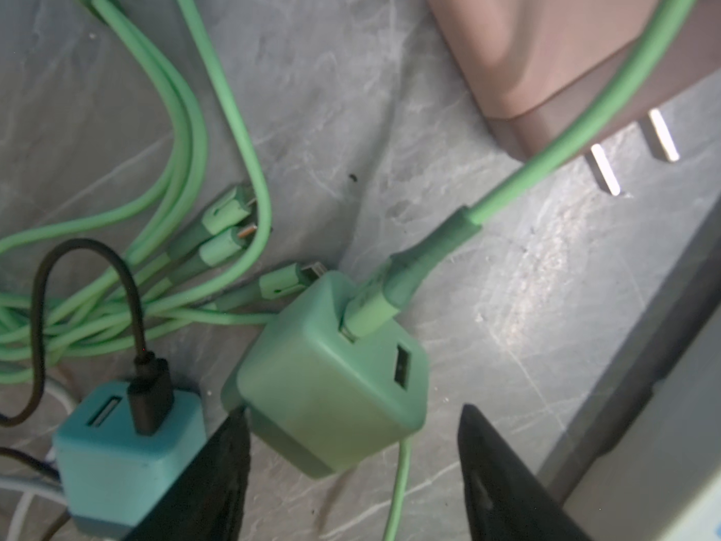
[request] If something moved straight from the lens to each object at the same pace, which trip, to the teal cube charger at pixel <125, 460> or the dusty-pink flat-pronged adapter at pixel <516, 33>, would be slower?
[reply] the teal cube charger
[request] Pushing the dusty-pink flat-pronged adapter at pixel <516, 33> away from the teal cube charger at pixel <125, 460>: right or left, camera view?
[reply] right
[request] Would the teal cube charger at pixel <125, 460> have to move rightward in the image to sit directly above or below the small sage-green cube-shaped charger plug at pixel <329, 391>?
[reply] yes
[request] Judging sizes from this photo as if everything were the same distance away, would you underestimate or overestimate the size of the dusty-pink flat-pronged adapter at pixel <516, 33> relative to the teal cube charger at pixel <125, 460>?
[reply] overestimate
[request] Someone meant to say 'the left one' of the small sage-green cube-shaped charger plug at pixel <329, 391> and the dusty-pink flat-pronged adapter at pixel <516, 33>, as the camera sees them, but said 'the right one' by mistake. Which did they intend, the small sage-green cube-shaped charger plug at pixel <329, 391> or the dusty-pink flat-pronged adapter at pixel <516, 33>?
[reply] the small sage-green cube-shaped charger plug
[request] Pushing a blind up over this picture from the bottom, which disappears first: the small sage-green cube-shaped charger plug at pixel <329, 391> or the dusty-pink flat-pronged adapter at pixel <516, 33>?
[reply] the small sage-green cube-shaped charger plug
